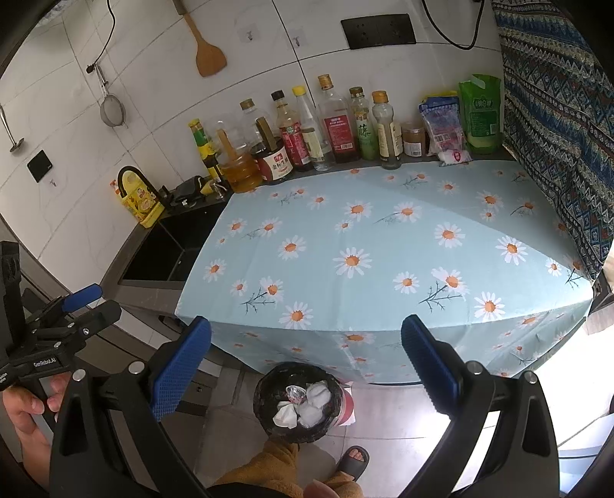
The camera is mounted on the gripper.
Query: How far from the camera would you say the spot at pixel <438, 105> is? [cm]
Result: Close to 42.8 cm.
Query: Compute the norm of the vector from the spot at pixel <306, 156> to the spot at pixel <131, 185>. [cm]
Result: Around 69.3 cm.
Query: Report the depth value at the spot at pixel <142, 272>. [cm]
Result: 74.9 cm.
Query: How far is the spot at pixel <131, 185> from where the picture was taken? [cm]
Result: Its depth is about 71.4 cm.
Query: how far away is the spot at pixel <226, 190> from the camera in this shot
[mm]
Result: The depth is 737 mm.
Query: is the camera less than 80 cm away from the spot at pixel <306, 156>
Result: Yes
